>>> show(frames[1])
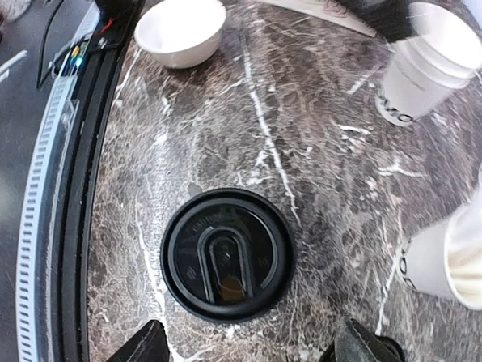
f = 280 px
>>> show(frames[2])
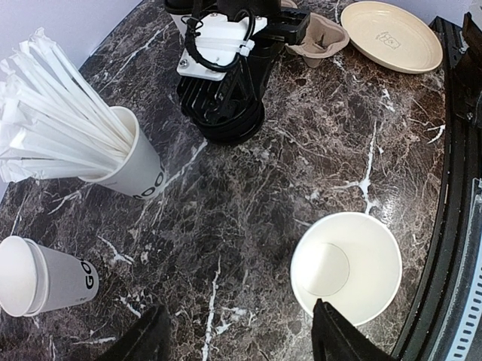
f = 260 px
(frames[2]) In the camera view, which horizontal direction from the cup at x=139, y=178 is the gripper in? right
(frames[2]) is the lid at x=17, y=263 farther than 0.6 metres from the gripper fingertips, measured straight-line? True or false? false
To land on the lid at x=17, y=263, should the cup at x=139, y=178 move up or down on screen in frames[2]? down
